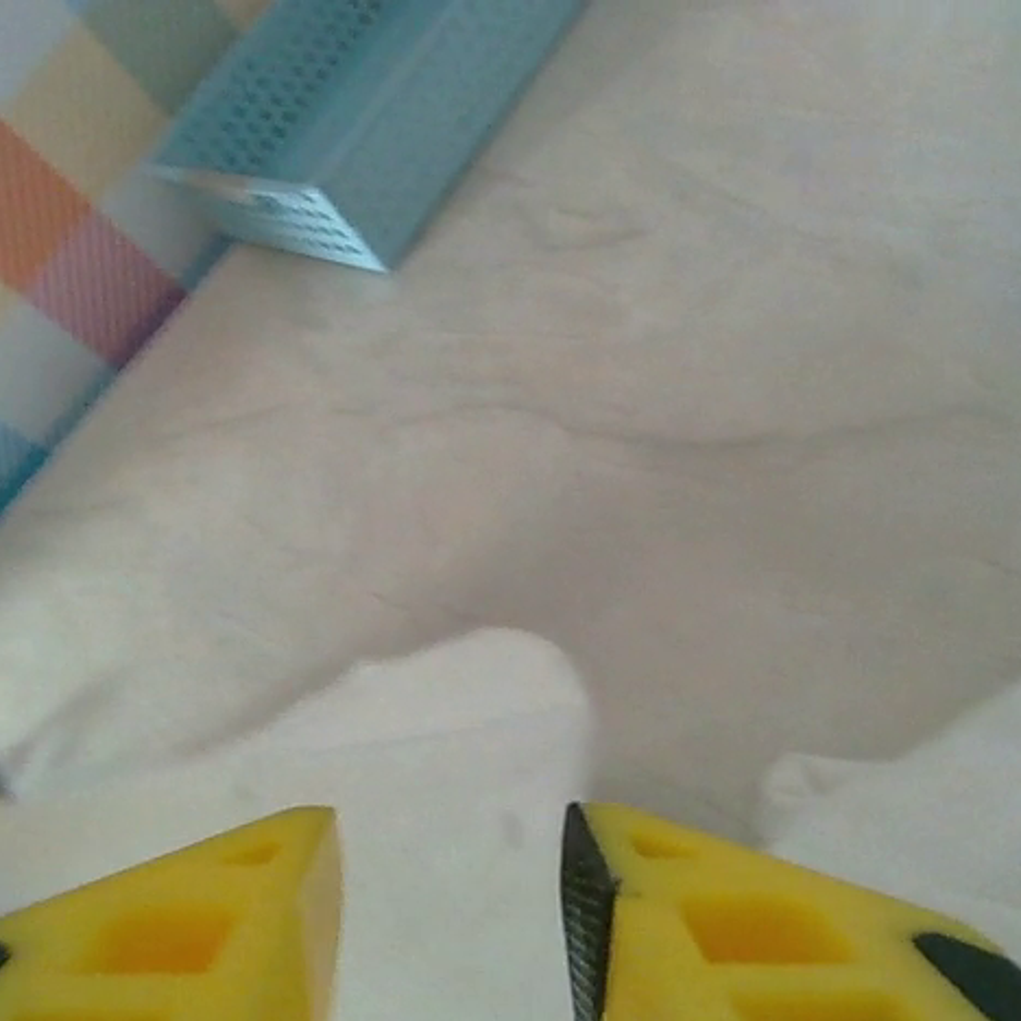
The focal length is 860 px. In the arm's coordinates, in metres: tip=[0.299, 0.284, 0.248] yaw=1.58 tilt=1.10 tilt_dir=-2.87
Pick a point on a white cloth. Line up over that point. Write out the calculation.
White cloth: at (1009, 827)
Spot straight below the gripper: (793, 998)
Gap right in the picture ≈ 0.073 m
Gap up in the picture ≈ 0.043 m
Picture right, in the arm's axes = (cos(yaw), sin(yaw)) = (cos(1.58), sin(1.58)) = (-0.009, 1.000)
Picture up, in the arm's axes = (-sin(yaw), cos(yaw)) = (-1.000, -0.009)
Move = gap right × picture right + gap up × picture up = 0.073 × (-0.009, 1.000) + 0.043 × (-1.000, -0.009) = (-0.044, 0.073) m
New position = tip + move = (0.299, 0.284) + (-0.044, 0.073) = (0.255, 0.357) m
Distance to move = √((-0.044)² + 0.073²) = 0.085 m
Already lined up (within 0.02 m)? 0.085 ≥ 0.02, so no
